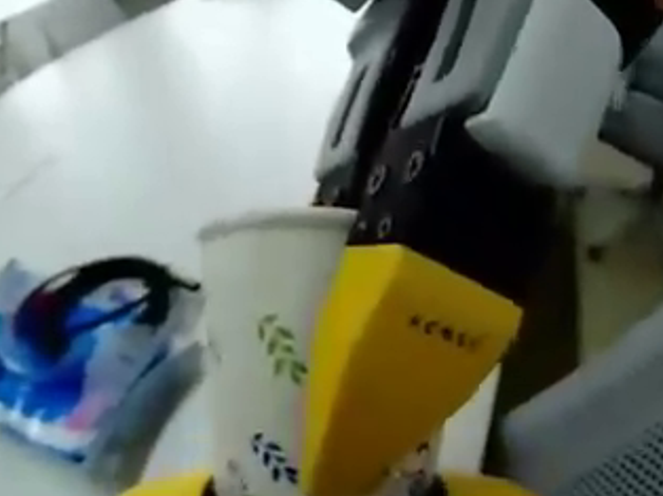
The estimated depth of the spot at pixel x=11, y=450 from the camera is 21.0 centimetres.
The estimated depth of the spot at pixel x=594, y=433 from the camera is 15.2 centimetres.
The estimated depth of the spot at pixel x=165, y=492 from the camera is 9.0 centimetres.
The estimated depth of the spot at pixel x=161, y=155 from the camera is 46.2 centimetres.
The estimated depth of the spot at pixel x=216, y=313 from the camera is 8.5 centimetres.
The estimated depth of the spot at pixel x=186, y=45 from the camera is 82.9 centimetres.
